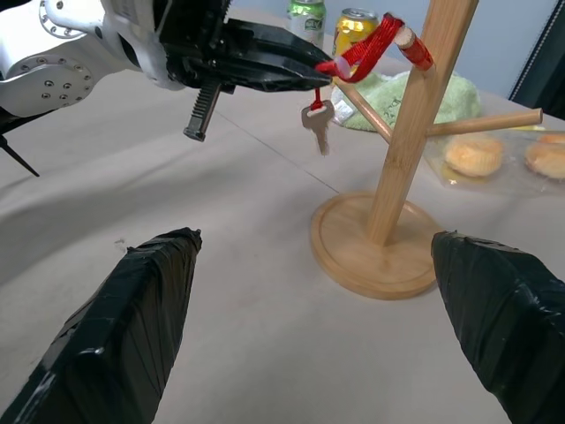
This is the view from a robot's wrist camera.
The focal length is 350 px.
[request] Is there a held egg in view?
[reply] no
